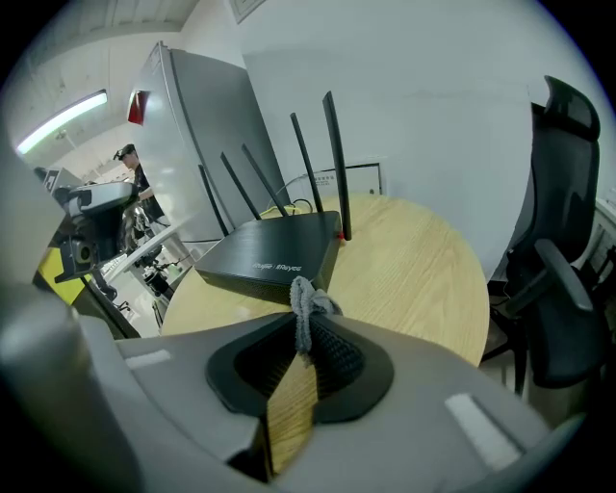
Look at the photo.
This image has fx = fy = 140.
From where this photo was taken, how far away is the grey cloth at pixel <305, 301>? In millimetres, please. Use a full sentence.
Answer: The distance from the camera to the grey cloth at pixel <305, 301> comes out to 106 mm.
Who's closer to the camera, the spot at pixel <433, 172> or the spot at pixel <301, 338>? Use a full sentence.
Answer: In the depth comparison of the spot at pixel <433, 172> and the spot at pixel <301, 338>, the closer one is the spot at pixel <301, 338>.
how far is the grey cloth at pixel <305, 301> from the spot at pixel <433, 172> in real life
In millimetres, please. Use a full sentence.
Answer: Going straight from the spot at pixel <433, 172> to the grey cloth at pixel <305, 301> covers 454 mm.
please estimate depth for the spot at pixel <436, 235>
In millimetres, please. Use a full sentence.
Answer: In this image, the depth of the spot at pixel <436, 235> is roughly 180 mm.
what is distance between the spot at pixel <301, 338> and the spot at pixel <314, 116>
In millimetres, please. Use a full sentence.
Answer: distance from the spot at pixel <301, 338> to the spot at pixel <314, 116> is roughly 545 mm
